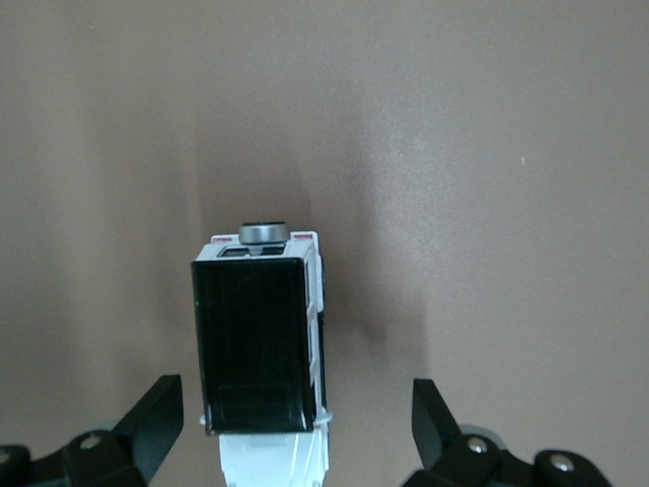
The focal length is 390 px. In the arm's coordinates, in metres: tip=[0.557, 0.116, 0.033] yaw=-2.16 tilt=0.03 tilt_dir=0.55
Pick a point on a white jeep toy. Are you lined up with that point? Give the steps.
White jeep toy: at (261, 355)
Where the gripper would land: (301, 388)
Offset right in the image ≈ -0.012 m
Offset up in the image ≈ 0.023 m
Image right, in the arm's axes = (cos(yaw), sin(yaw)) = (cos(-2.16), sin(-2.16)) = (-0.556, -0.831)
Image up, in the arm's axes = (-sin(yaw), cos(yaw)) = (0.831, -0.556)
Move = offset right × image right + offset up × image up = -0.012 × (-0.556, -0.831) + 0.023 × (0.831, -0.556) = (0.026, -0.003) m
Target = tip + move = (0.557, 0.116) + (0.026, -0.003) = (0.583, 0.113) m
Distance to move = √(0.026² + (-0.003)²) = 0.026 m
Lined up (within 0.02 m)? 0.026 ≥ 0.02, so no
